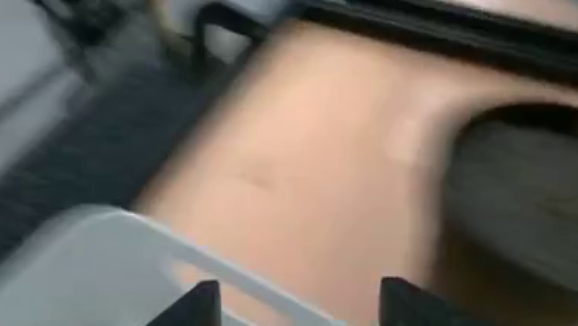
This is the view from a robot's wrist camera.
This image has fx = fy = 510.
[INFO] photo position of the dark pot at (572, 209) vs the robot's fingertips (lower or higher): higher
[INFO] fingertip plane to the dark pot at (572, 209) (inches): 4
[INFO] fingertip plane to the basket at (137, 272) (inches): 4
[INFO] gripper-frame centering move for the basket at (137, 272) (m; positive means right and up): (-0.06, -0.05)
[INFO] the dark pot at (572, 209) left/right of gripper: right
